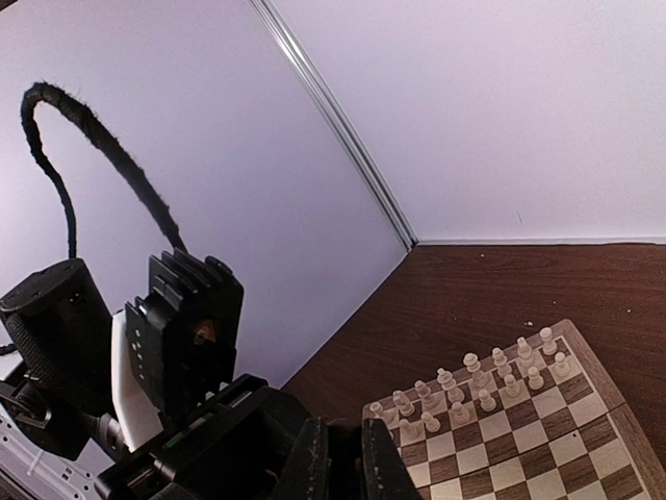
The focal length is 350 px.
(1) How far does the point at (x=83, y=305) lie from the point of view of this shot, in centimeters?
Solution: 14.4 cm
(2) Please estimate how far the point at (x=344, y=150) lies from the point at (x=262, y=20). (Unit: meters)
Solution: 0.356 m
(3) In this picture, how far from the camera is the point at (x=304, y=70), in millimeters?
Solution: 707 mm
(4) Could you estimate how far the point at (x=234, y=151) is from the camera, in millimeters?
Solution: 635 mm
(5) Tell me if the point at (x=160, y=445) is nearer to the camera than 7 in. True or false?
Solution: True
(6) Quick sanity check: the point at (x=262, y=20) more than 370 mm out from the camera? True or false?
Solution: True
